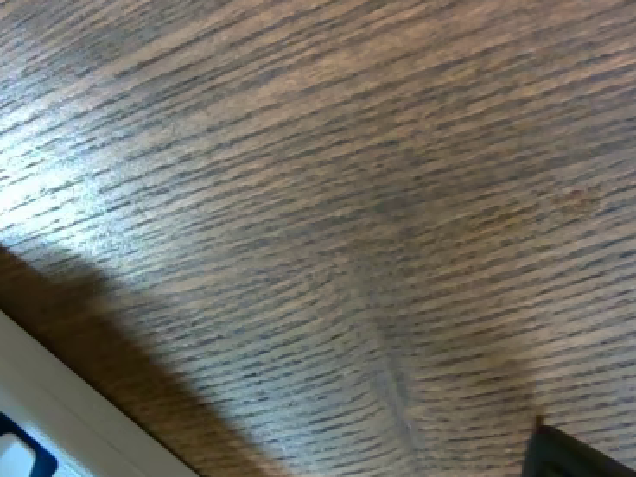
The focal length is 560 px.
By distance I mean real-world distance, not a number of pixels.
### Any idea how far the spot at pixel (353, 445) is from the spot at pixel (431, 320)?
Around 3.0 centimetres

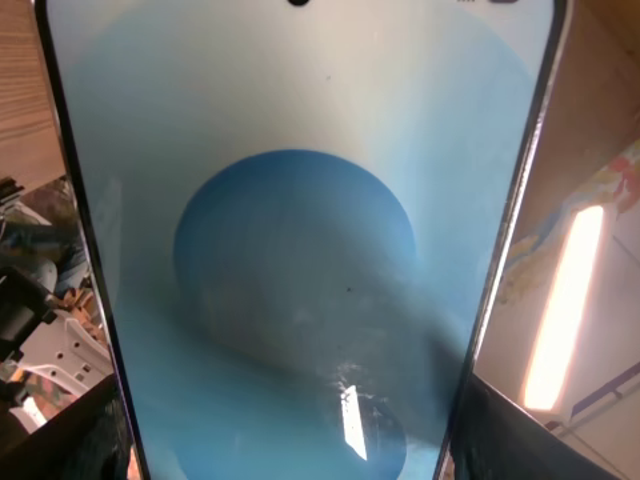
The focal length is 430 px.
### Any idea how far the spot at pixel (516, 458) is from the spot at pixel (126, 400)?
Around 7.1 centimetres

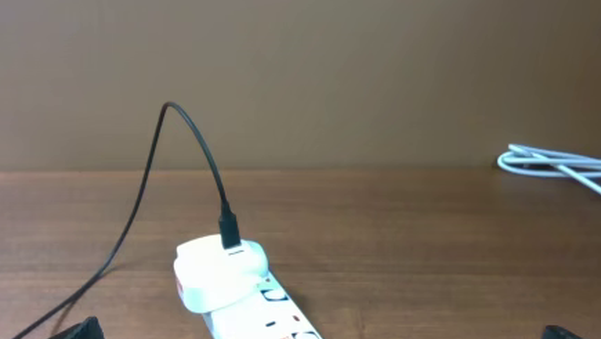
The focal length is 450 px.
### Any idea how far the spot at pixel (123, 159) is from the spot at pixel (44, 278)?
Around 25.4 centimetres

